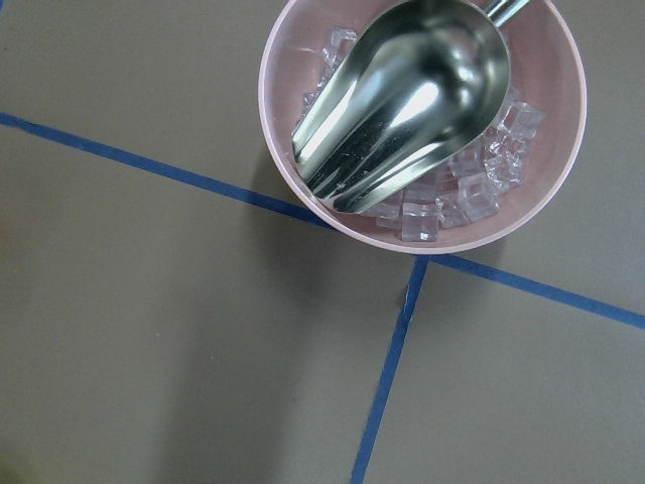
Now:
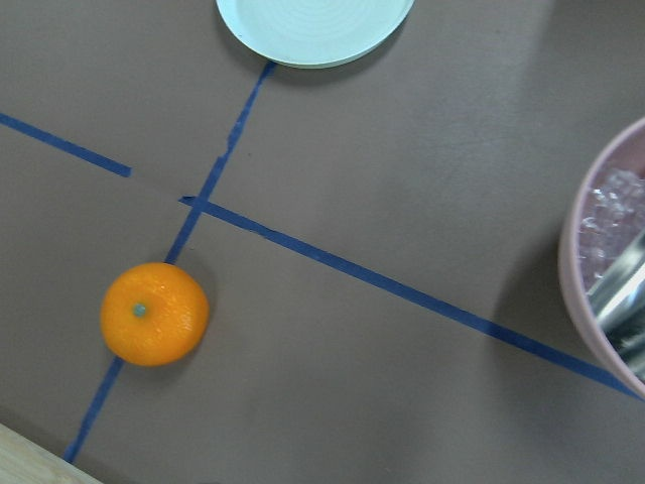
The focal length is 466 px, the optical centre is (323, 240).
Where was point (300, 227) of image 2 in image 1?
[62, 118]
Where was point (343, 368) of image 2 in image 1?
[112, 249]
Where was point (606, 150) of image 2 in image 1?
[293, 0]
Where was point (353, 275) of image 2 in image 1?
[117, 160]
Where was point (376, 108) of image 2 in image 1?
out of view
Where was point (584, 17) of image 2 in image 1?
out of view
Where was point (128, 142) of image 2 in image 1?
out of view
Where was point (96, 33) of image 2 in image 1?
out of view
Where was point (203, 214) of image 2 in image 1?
out of view
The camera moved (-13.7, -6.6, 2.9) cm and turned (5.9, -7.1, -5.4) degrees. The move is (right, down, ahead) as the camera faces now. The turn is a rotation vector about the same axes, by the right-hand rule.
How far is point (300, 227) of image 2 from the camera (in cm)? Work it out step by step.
Same point in image 1: (62, 118)
Lens distortion: small
With the camera's turn undone = (62, 118) rotated by (-5.9, 7.1, 5.4) degrees = (147, 154)
Shift in x = 147 - 300 = -153 px
Pixels from centre = 147 - 323 = -176 px
Depth = (focal length × move right - pixels from centre × move ahead) / shift = (466 × (-13.7) - (-176) × 2.9) / (-153) = (-6384.2 - (-510.4)) / (-153) = -5873.8 / (-153) = 38.4 cm
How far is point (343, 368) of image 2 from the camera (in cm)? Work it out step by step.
Same point in image 1: (112, 249)
Lens distortion: small
With the camera's turn undone = (112, 249) rotated by (-5.9, 7.1, 5.4) degrees = (175, 279)
Shift in x = 175 - 343 = -168 px
Pixels from centre = 175 - 323 = -148 px
Depth = (focal length × move right - pixels from centre × move ahead) / shift = (466 × (-13.7) - (-148) × 2.9) / (-168) = (-6384.2 - (-429.2)) / (-168) = -5955 / (-168) = 35.4 cm
